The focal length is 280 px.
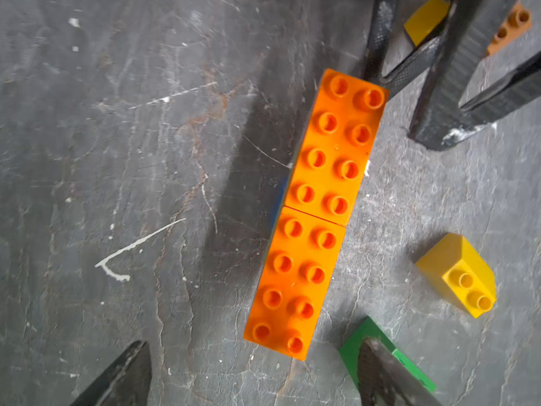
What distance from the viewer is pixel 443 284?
174 millimetres

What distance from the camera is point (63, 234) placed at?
0.589 feet

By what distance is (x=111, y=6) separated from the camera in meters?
0.176

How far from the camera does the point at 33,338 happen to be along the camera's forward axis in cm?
18.1

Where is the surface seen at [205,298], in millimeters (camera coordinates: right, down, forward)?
(-46, 62, 188)

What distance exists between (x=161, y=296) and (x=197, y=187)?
0.245 feet

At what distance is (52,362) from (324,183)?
217 millimetres

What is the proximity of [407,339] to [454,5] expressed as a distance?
186mm

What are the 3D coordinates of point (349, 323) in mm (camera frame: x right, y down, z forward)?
(54, 77, 195)

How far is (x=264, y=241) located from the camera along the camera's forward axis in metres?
0.189

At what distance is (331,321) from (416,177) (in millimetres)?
109

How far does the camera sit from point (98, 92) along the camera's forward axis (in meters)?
0.178

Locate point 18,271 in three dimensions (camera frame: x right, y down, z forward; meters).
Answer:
(-0.174, 0.044, 0.179)

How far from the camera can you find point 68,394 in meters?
0.184

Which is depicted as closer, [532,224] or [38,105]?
[38,105]

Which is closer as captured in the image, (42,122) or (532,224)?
(42,122)

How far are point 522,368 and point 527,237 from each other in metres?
0.085

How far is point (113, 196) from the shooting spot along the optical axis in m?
0.181

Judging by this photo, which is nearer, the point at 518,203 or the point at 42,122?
the point at 42,122

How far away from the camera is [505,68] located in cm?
19.5

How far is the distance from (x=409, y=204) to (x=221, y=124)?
13.6cm
